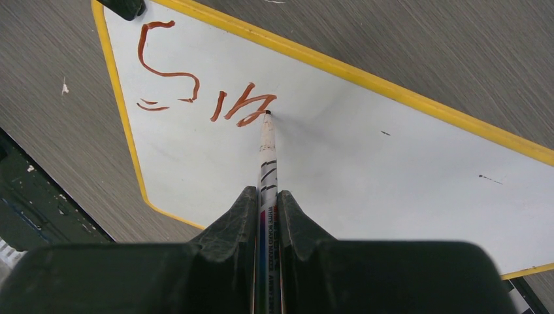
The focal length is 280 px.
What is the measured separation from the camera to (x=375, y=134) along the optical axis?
0.172 m

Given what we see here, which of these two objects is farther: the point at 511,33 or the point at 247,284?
the point at 511,33

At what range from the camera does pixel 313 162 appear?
0.210m

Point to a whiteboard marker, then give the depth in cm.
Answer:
(267, 157), 15.2 cm

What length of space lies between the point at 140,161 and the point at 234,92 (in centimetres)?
14.5

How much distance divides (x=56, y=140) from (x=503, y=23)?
0.598 m

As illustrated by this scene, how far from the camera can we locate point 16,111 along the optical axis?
367mm

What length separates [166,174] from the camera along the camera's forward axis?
0.284 m

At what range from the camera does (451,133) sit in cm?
15.5

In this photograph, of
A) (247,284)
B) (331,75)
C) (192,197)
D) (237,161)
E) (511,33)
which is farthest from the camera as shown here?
(511,33)

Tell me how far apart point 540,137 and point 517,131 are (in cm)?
3.2

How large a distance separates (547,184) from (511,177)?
1.7cm

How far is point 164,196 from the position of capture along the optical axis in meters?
0.318

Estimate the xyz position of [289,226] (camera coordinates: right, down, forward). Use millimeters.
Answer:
(5, 21, 93)

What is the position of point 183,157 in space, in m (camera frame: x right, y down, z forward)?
(-0.081, -0.003, 0.252)

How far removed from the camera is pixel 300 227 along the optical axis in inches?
3.62

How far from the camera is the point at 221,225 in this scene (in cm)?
9.3

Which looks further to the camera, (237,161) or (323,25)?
(323,25)
